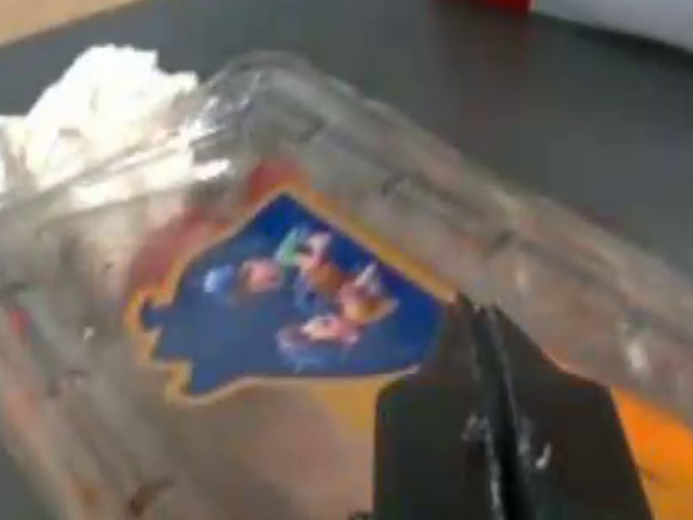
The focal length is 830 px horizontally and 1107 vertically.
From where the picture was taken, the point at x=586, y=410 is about 12 centimetres away.
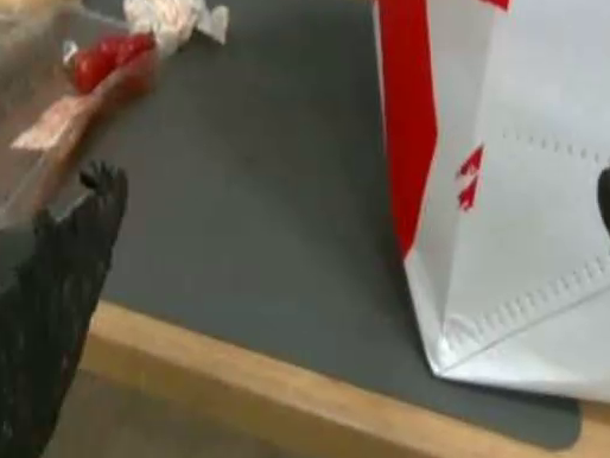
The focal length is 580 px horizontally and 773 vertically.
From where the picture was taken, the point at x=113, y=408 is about 114 centimetres away.
